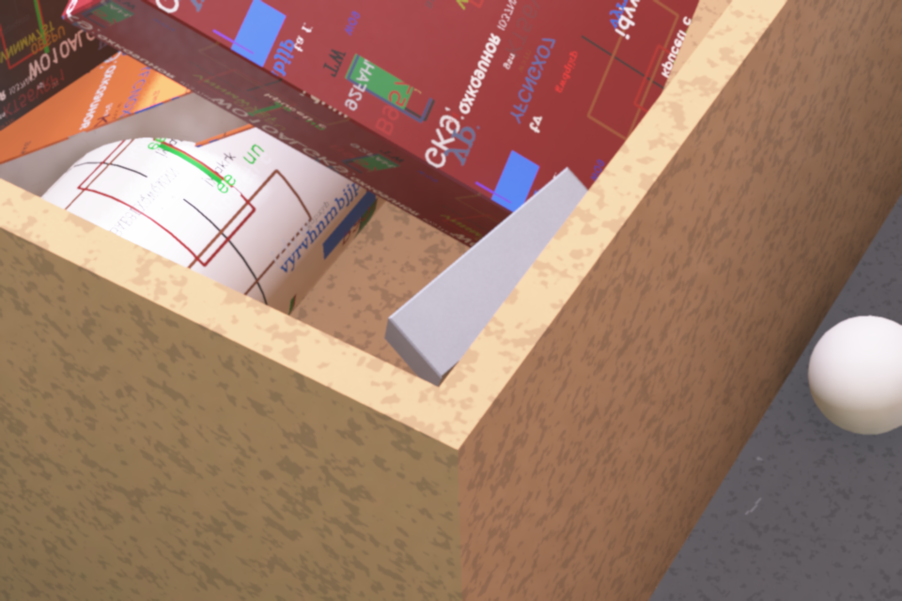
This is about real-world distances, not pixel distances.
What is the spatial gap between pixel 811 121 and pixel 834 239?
0.109m

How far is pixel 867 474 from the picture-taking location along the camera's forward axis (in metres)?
0.657

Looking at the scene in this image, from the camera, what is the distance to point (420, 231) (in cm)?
72.7

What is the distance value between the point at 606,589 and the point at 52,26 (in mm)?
254

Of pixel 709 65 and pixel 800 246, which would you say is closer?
pixel 709 65

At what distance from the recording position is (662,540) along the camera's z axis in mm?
610

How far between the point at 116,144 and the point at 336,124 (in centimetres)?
10.9

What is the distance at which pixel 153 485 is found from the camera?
1.616 feet

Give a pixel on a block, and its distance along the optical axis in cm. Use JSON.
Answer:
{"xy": [478, 284], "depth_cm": 54.7}

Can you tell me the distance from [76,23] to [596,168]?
160 millimetres

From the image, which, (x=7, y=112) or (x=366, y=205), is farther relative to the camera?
(x=366, y=205)

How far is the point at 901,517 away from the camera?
64.6cm

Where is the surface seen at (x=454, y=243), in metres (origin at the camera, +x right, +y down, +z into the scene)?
(0.001, -0.021, 0.722)

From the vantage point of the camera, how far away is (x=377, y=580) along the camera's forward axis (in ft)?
1.514

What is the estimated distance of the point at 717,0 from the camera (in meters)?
0.804

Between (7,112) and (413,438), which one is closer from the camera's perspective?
(413,438)

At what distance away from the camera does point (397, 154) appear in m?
0.568

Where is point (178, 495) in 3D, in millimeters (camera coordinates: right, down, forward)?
(-68, 49, 489)
